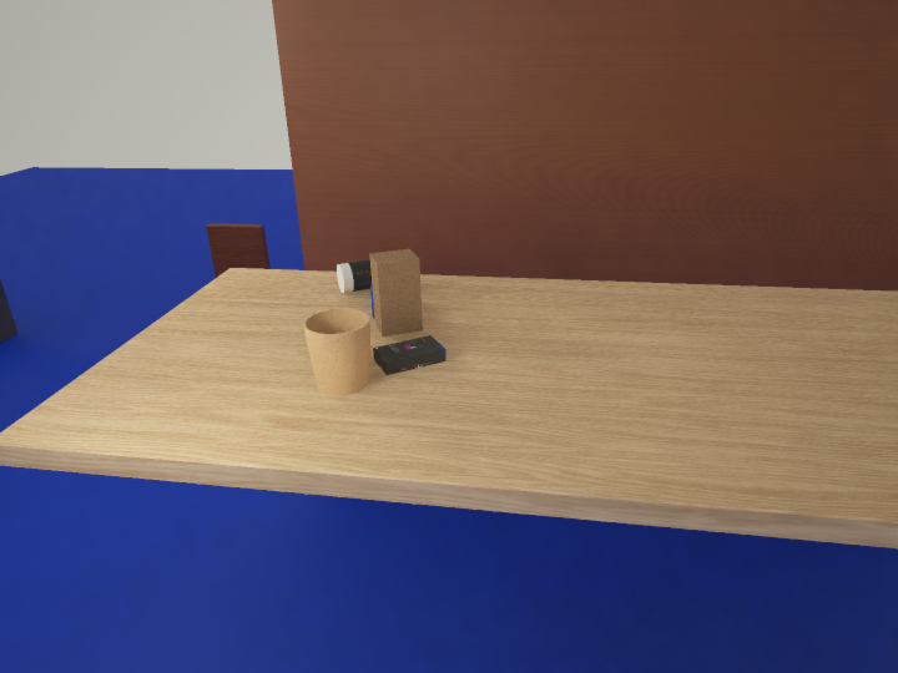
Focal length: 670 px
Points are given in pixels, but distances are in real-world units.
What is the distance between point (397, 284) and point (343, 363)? 17.8 cm
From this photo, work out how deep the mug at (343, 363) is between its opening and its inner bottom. 7.7 cm
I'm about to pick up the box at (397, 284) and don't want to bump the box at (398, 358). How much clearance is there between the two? 5.6 cm
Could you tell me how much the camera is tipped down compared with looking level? 25°
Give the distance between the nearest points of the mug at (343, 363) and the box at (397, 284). 6.4 cm
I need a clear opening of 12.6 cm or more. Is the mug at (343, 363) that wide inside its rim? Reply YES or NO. NO
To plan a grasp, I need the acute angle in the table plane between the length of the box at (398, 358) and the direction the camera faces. 65°
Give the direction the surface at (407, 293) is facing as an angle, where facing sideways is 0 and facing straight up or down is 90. 0°
